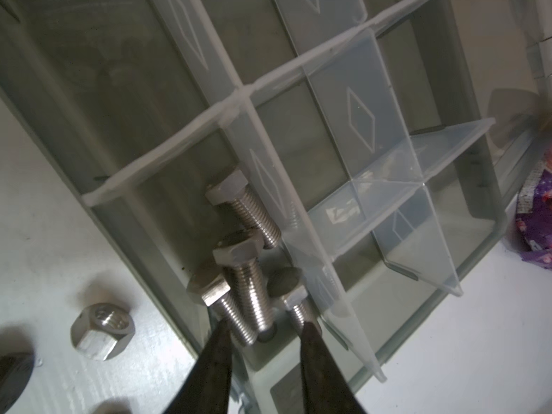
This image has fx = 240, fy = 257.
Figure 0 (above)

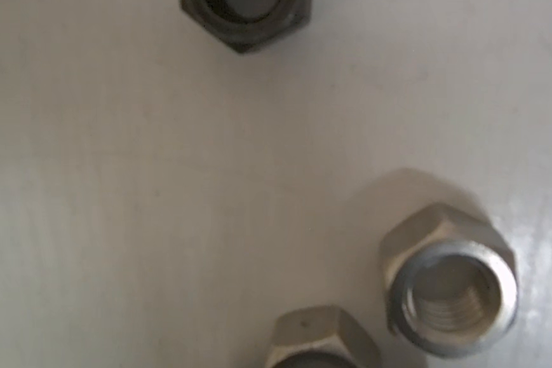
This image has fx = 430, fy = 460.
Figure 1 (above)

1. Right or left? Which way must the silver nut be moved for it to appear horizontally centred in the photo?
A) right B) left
B
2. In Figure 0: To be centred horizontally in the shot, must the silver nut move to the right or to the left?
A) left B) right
B
